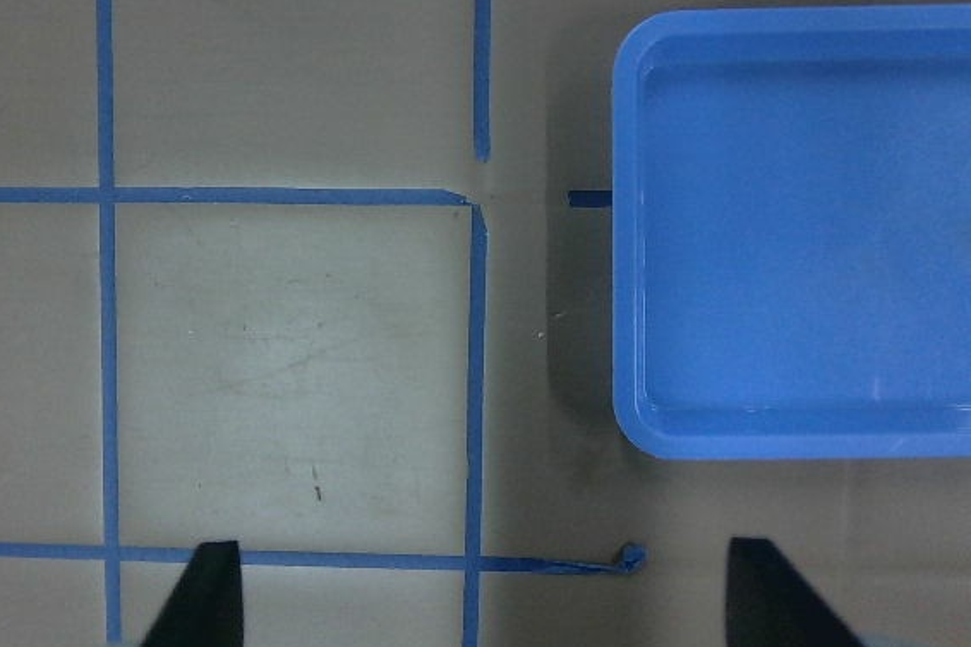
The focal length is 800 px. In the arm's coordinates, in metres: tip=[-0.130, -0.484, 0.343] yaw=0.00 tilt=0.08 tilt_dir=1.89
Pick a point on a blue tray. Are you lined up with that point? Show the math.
Blue tray: at (793, 143)
Where the gripper would land: (465, 332)
Gap right in the picture ≈ 0.206 m
Gap up in the picture ≈ 0.115 m
Picture right, in the arm's axes = (cos(yaw), sin(yaw)) = (cos(0.00), sin(0.00)) = (1.000, 0.000)
Picture up, in the arm's axes = (-sin(yaw), cos(yaw)) = (0.000, 1.000)
Move = gap right × picture right + gap up × picture up = 0.206 × (1.000, 0.000) + 0.115 × (0.000, 1.000) = (0.206, 0.115) m
New position = tip + move = (-0.130, -0.484) + (0.206, 0.115) = (0.076, -0.369) m
Distance to move = √(0.206² + 0.115²) = 0.236 m
Lined up (within 0.02 m)? 0.236 ≥ 0.02, so no
